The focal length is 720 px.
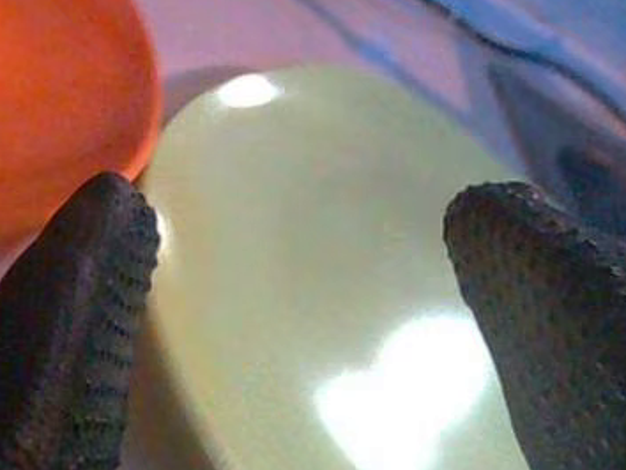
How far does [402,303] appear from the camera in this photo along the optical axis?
222 mm

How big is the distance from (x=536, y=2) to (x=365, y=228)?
16.20 inches

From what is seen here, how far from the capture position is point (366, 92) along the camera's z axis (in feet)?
0.95

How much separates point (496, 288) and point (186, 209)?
0.10 metres

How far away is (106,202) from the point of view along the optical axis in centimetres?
8.7

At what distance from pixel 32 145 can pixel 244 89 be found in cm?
8.9

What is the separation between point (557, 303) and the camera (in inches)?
3.07

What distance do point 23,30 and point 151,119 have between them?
0.171 feet

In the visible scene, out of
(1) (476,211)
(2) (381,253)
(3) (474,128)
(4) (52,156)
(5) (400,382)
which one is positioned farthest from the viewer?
(3) (474,128)

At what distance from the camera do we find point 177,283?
161 millimetres

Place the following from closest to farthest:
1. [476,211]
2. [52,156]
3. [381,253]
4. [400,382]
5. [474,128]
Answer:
[476,211], [52,156], [400,382], [381,253], [474,128]

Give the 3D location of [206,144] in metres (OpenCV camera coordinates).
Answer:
(-0.031, -0.026, 0.204)

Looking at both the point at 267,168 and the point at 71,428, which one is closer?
the point at 71,428

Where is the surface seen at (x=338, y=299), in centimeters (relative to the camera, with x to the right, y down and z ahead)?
(0.7, 1.8, 20.4)

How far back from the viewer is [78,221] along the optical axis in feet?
0.27

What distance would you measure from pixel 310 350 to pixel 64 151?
7.7 cm

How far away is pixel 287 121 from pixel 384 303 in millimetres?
72

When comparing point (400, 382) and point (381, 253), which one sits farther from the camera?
point (381, 253)

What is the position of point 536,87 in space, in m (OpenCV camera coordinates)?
(0.167, -0.111, 0.546)

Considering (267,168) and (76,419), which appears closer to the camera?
(76,419)

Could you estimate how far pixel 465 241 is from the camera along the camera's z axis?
0.10 meters

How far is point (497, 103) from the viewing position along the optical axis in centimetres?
45.7

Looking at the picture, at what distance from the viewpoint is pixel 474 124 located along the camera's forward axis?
1.338 ft
